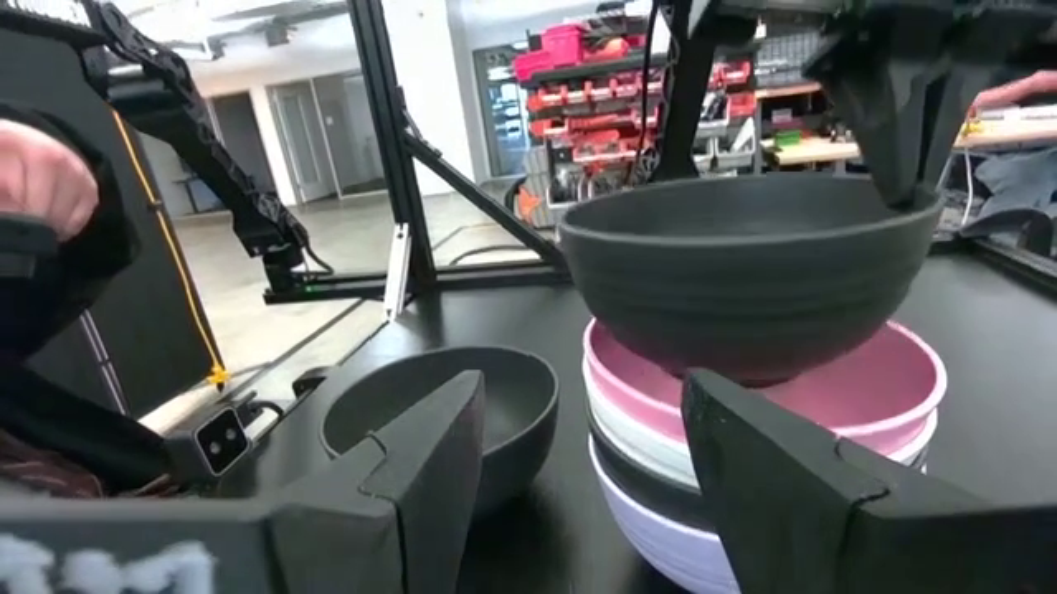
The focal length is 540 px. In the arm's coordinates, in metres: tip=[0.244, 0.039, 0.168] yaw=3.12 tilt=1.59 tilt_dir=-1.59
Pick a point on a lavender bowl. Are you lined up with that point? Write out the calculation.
Lavender bowl: at (653, 528)
Where the gripper would land, going straight down: below the picture
Error right in the picture ≈ 0.023 m
Error up in the picture ≈ 0.080 m
Picture right, in the arm's axes = (cos(yaw), sin(yaw)) = (cos(3.12), sin(3.12)) = (-1.000, 0.022)
Picture up, in the arm's axes = (-sin(yaw), cos(yaw)) = (-0.022, -1.000)
Move = error right × picture right + error up × picture up = 0.023 × (-1.000, 0.022) + 0.080 × (-0.022, -1.000) = (-0.025, -0.079) m
New position = tip + move = (0.244, 0.039) + (-0.025, -0.079) = (0.219, -0.040) m
Distance to move = √((-0.025)² + (-0.079)²) = 0.083 m
Lined up (within 0.02 m)? 0.083 ≥ 0.02, so no
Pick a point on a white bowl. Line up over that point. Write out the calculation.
White bowl: at (636, 446)
Where the gripper would land, going straight down: below the picture
Error right in the picture ≈ 0.020 m
Error up in the picture ≈ 0.083 m
Picture right, in the arm's axes = (cos(yaw), sin(yaw)) = (cos(3.12), sin(3.12)) = (-1.000, 0.022)
Picture up, in the arm's axes = (-sin(yaw), cos(yaw)) = (-0.022, -1.000)
Move = error right × picture right + error up × picture up = 0.020 × (-1.000, 0.022) + 0.083 × (-0.022, -1.000) = (-0.022, -0.083) m
New position = tip + move = (0.244, 0.039) + (-0.022, -0.083) = (0.222, -0.044) m
Distance to move = √((-0.022)² + (-0.083)²) = 0.086 m
Already lined up (within 0.02 m)? 0.086 ≥ 0.02, so no
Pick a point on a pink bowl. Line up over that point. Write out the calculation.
Pink bowl: at (884, 388)
Where the gripper would land, going straight down: below the picture
Error right in the picture ≈ 0.137 m
Error up in the picture ≈ 0.116 m
Picture right, in the arm's axes = (cos(yaw), sin(yaw)) = (cos(3.12), sin(3.12)) = (-1.000, 0.022)
Picture up, in the arm's axes = (-sin(yaw), cos(yaw)) = (-0.022, -1.000)
Move = error right × picture right + error up × picture up = 0.137 × (-1.000, 0.022) + 0.116 × (-0.022, -1.000) = (-0.140, -0.113) m
New position = tip + move = (0.244, 0.039) + (-0.140, -0.113) = (0.104, -0.074) m
Distance to move = √((-0.140)² + (-0.113)²) = 0.180 m
Already lined up (within 0.02 m)? 0.180 ≥ 0.02, so no
